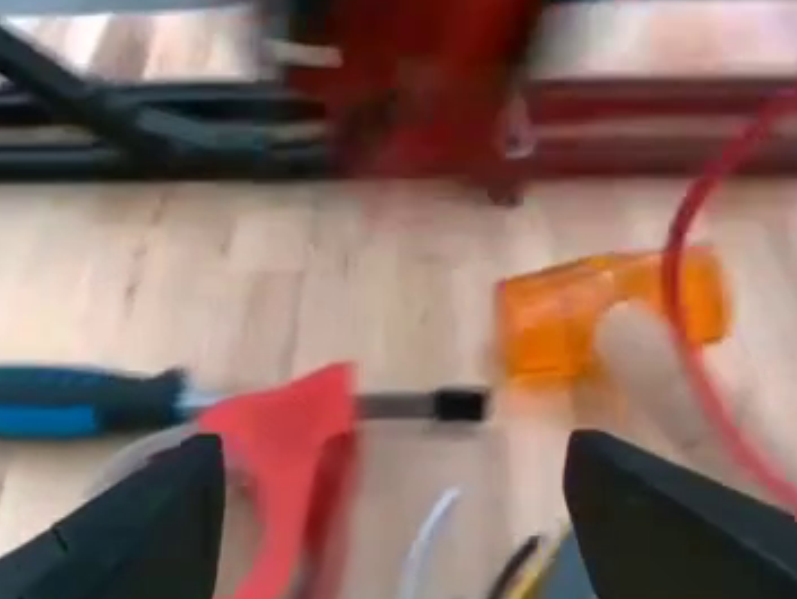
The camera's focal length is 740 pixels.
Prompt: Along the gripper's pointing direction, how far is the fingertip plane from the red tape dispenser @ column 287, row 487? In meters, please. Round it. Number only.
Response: 0.14

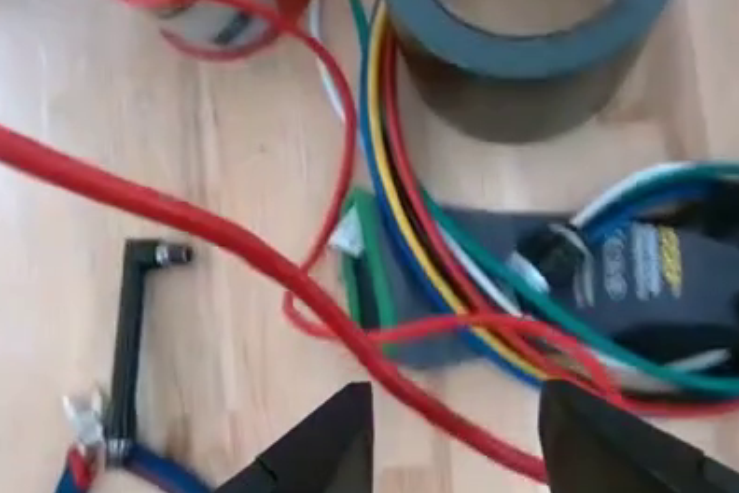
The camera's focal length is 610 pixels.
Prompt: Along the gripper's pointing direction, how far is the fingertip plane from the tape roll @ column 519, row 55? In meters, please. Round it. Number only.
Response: 0.12

